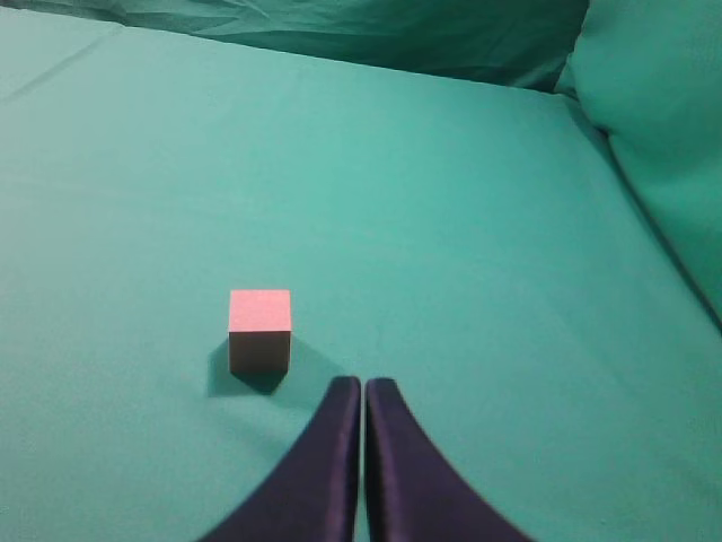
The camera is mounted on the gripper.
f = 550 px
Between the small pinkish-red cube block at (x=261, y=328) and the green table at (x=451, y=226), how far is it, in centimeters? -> Around 17.5 cm.
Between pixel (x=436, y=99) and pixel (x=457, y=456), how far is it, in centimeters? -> Around 36.9 cm.
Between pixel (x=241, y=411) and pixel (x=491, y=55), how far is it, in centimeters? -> Around 44.5 cm.
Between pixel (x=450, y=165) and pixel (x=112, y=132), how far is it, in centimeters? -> Around 26.9 cm.
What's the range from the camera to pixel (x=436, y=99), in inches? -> Around 21.0 in.
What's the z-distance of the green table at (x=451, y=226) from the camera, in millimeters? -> Around 384 mm.
